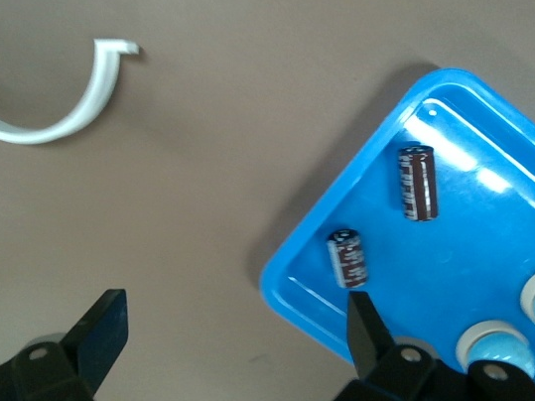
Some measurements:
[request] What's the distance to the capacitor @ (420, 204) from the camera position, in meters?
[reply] 0.327 meters or so.
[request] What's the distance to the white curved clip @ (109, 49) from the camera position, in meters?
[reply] 0.313 meters or so.
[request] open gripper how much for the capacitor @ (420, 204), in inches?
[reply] 1.1 inches or so.
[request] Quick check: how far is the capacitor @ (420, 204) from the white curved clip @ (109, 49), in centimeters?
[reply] My estimate is 29.0 centimeters.
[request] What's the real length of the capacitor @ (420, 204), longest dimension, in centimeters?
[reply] 6.4 centimeters.
